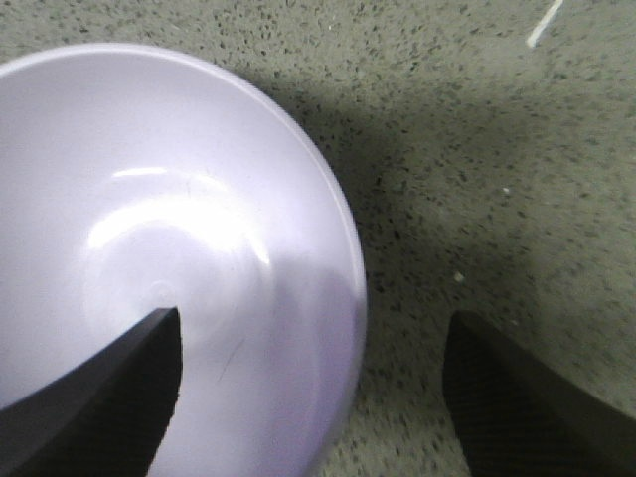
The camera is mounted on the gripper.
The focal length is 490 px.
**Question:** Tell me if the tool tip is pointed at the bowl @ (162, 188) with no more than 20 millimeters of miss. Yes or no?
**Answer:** No.

